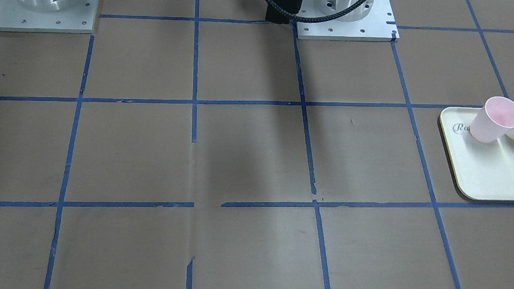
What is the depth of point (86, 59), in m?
1.015
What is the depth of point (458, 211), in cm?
86.6
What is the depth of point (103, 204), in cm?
84.3
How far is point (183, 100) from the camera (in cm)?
97.4
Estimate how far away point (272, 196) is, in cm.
86.7
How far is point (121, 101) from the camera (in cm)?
96.0
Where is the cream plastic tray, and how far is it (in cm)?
(496, 170), 91.4 cm
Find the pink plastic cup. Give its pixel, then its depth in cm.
(498, 114), 93.6 cm
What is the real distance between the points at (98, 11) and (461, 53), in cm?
89.7
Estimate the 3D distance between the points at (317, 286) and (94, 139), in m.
0.523
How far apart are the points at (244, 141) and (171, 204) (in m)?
0.202
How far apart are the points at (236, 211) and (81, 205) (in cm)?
29.5
